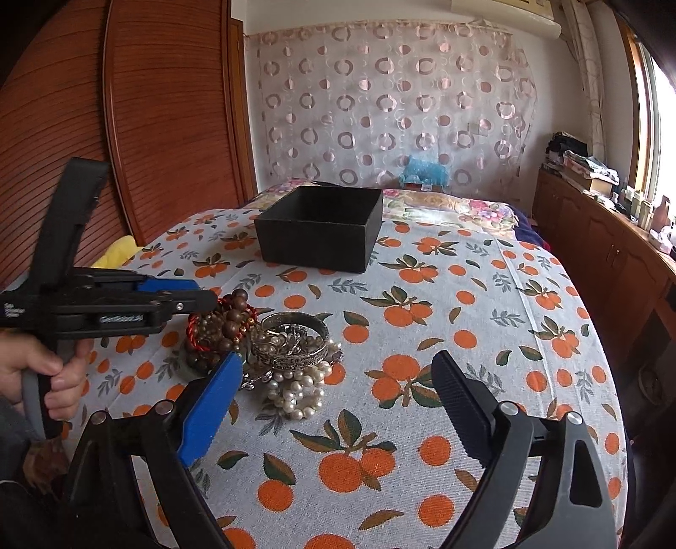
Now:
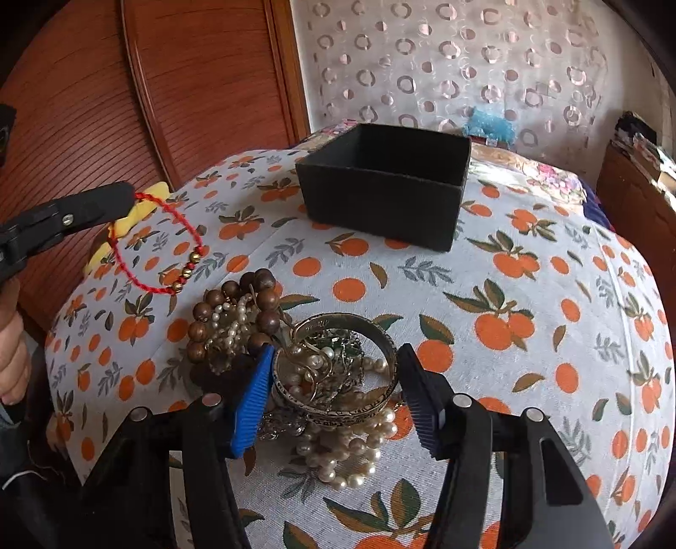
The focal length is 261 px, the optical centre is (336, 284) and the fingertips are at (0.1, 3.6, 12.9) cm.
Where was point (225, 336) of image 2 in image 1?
[213, 334]
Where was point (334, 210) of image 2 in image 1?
[281, 253]
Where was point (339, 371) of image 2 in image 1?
[292, 343]
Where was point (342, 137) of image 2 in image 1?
[287, 196]
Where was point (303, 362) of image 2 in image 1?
[268, 341]
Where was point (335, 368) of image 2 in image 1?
[289, 342]
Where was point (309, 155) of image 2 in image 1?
[261, 213]
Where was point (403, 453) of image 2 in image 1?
[341, 392]
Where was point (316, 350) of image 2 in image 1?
[276, 334]
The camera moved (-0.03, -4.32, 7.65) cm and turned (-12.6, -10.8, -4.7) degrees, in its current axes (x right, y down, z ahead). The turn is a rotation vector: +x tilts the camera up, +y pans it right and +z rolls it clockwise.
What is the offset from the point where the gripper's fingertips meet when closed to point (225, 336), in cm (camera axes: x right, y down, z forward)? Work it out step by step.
Same point in image 1: (213, 334)
Lens distortion: small
Corrected for the turn = (213, 334) rotated by (12.6, 10.8, 4.7) degrees = (269, 267)
Shift in y = 267 - 336 = -69 px
Pixels from centre = 267 - 284 = -17 px
Depth = (focal length * move down - pixels from centre * move ahead) / shift = (261 * (-4.32) - (-17) * 7.65) / (-69) = (-1127.52 - (-130.05)) / (-69) = -997.47 / (-69) = 14.5 cm
Right of the camera ≈ -6.7 cm
Down from the camera ≈ 3.1 cm
From the fingertips = (right, down, depth) - fingertips = (-6.7, 3.1, 14.5) - (0.1, 3.6, 12.9) = (-6.8, -0.5, 1.6) cm
Between the fingers? no
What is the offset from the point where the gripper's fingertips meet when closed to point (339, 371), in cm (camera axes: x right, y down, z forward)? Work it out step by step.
Same point in image 1: (292, 343)
Lens distortion: small
Corrected for the turn = (292, 343) rotated by (12.6, 10.8, 4.7) degrees = (340, 282)
Shift in y = 282 - 371 = -89 px
Pixels from centre = 282 - 284 = -2 px
Depth = (focal length * move down - pixels from centre * move ahead) / shift = (261 * (-4.32) - (-2) * 7.65) / (-89) = (-1127.52 - (-15.3)) / (-89) = -1112.22 / (-89) = 12.5 cm
Right of the camera = (x - centre x) * depth / focal length = (339 - 336) * 12.5 / 261 = 0.1 cm
Down from the camera = (y - centre y) * depth / focal length = (371 - 284) * 12.5 / 261 = 4.2 cm
From the fingertips = (right, down, depth) - fingertips = (0.1, 4.2, 12.5) - (0.1, 3.6, 12.9) = (0.0, 0.6, -0.4) cm
Between the fingers? yes
